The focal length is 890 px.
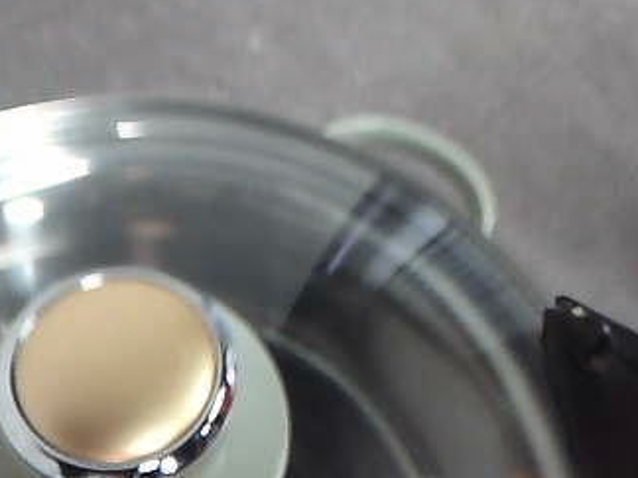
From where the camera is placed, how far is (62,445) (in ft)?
0.56

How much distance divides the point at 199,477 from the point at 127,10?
0.39 metres

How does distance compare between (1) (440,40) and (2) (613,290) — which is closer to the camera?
(2) (613,290)

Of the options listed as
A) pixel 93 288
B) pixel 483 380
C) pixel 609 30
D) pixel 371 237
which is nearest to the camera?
pixel 93 288

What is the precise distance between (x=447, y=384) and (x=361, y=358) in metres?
0.03

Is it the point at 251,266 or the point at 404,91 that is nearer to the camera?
the point at 251,266

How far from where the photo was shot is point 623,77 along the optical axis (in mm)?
523

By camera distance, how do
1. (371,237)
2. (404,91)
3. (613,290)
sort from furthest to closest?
1. (404,91)
2. (613,290)
3. (371,237)

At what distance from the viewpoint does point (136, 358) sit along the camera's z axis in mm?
182

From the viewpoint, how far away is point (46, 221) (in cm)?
28.0

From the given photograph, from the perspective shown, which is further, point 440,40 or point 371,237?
point 440,40

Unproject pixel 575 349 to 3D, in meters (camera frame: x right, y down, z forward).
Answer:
(0.035, 0.015, 0.127)

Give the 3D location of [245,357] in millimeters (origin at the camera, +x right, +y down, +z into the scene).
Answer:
(-17, 27, 211)

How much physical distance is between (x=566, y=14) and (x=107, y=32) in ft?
0.91

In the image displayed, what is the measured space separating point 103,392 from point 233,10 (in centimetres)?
38.5

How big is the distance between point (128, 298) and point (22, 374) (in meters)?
0.03

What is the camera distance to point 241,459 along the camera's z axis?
0.637ft

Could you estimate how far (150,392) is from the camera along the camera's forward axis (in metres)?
0.18

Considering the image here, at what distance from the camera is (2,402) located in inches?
6.89

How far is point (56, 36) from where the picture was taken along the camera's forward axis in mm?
497

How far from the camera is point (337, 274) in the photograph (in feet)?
0.97

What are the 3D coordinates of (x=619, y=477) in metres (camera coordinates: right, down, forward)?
(0.037, 0.029, 0.119)

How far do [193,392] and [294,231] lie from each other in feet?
0.40
